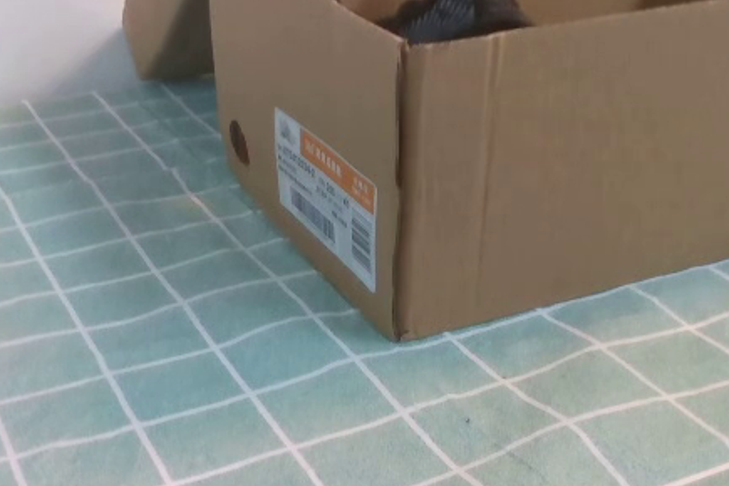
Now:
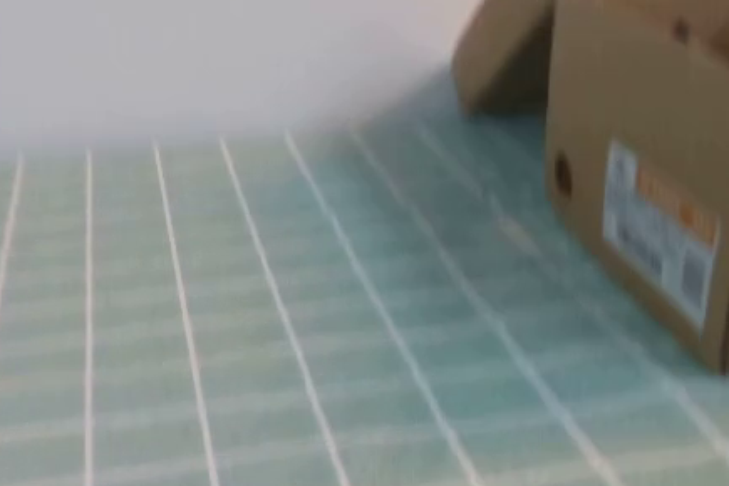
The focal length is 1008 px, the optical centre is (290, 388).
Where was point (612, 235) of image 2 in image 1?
[288, 204]
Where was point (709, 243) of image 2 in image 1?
[369, 209]
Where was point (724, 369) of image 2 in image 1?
[398, 331]
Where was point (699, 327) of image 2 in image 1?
[372, 292]
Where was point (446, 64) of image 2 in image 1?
[119, 29]
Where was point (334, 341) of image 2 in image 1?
[14, 341]
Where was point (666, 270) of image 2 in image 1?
[337, 237]
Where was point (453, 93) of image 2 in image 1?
[128, 59]
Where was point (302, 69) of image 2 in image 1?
out of view
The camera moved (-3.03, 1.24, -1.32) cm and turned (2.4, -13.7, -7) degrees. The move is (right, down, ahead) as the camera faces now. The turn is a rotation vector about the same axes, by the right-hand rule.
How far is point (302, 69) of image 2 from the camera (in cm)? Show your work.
In image 1: out of view, so can't triangulate
Estimated depth ~ 69.2 cm
